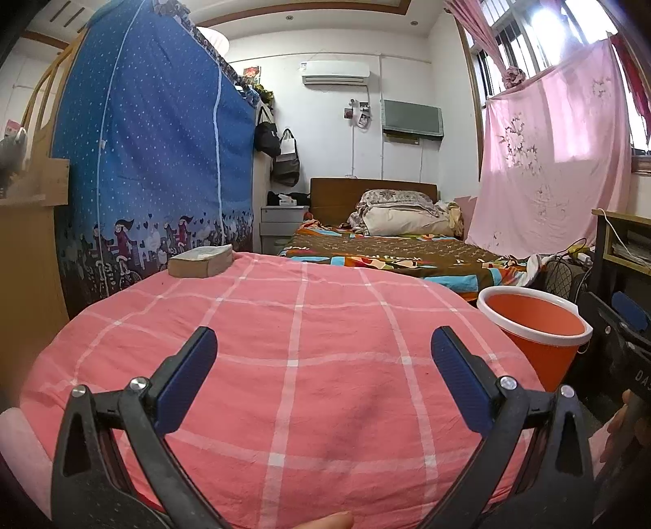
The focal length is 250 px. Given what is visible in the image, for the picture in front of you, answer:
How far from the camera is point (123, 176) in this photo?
0.591 meters

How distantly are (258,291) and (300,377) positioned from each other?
0.181 m

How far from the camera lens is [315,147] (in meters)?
2.590

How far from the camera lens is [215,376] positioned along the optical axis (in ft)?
0.592

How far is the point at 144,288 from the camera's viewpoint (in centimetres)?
32.9

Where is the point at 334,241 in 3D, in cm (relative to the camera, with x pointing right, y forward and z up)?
(9.3, 167.9, 12.2)

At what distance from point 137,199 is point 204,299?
0.656m

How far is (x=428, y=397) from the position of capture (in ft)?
0.546

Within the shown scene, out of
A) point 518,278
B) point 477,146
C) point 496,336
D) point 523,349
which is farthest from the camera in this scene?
point 477,146

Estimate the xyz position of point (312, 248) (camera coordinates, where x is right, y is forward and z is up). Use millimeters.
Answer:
(-44, 1305, 61)

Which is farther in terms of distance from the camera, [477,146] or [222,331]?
[477,146]

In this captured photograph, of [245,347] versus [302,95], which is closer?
[245,347]

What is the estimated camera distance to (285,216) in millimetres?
2303

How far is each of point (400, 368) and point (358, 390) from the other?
0.048m

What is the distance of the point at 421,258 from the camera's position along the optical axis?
1.207 meters

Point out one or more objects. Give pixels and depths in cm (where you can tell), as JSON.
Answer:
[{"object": "patterned blanket", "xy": [391, 252]}, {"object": "pink checked cloth", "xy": [293, 326], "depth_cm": 25.9}, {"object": "pink curtain", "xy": [553, 171]}, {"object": "blue fabric wardrobe", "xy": [155, 171], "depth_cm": 73.8}]

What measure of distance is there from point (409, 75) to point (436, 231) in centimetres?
201.7

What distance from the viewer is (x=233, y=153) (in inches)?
56.56
